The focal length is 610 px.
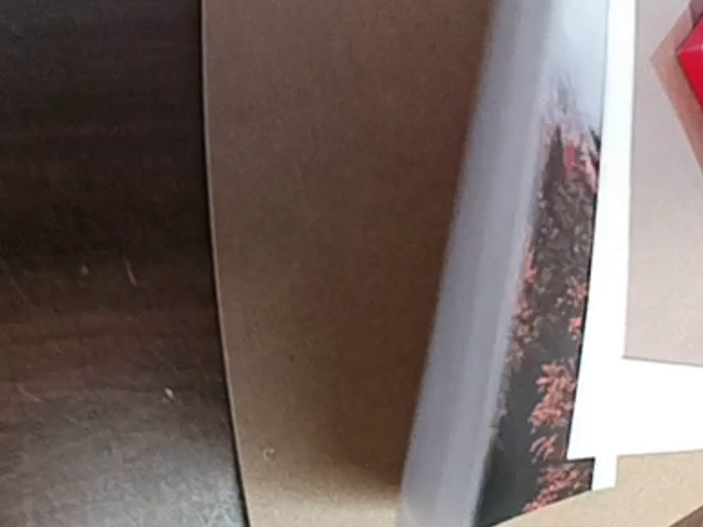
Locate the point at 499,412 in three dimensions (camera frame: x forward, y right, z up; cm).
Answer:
(24.7, 6.2, -6.2)

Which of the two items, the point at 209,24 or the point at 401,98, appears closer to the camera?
the point at 209,24

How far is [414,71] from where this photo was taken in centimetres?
24.0

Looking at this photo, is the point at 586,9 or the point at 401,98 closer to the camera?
the point at 401,98

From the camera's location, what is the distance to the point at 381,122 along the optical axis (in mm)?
232

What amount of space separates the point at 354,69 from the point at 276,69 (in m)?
0.032

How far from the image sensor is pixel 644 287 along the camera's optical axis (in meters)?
0.297

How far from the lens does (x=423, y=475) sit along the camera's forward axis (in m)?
0.225

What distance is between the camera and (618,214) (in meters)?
0.289

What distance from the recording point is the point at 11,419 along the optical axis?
0.171 metres

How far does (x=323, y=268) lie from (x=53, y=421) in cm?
10.8

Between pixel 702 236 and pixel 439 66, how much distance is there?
0.664 ft

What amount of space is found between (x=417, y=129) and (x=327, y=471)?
0.449ft

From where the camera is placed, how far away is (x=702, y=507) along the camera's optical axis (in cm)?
33.9

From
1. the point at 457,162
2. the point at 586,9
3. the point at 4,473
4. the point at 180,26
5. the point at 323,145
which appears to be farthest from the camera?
the point at 586,9

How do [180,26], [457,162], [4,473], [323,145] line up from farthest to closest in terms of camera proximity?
[457,162]
[323,145]
[180,26]
[4,473]

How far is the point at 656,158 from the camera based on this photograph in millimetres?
305

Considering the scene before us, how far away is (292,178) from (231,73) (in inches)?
1.73

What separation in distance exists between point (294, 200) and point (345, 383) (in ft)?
0.226

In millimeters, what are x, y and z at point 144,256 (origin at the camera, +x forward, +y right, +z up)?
(193, -68, 3)

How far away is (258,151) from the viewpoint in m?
0.211

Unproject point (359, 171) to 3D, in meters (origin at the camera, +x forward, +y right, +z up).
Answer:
(0.227, 0.003, 0.035)

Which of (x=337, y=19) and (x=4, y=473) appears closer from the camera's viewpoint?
(x=4, y=473)
